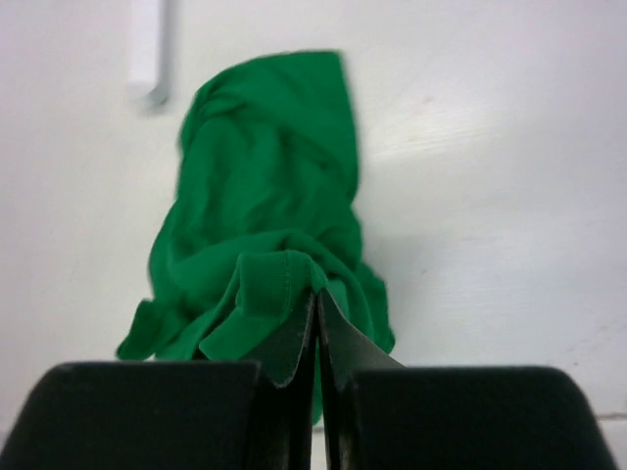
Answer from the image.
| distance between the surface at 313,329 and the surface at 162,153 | 0.31 m |
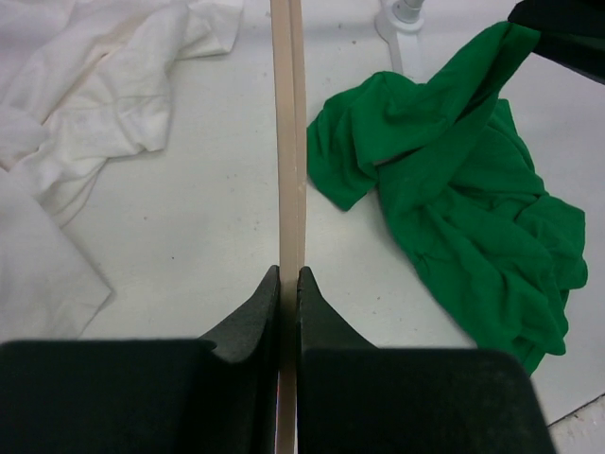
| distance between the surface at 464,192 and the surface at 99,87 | 0.38 m |
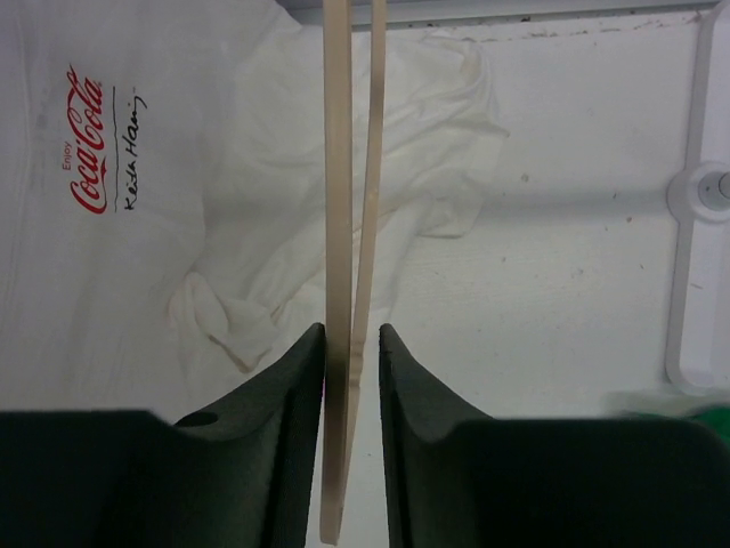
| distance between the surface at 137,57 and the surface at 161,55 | 0.03 m |
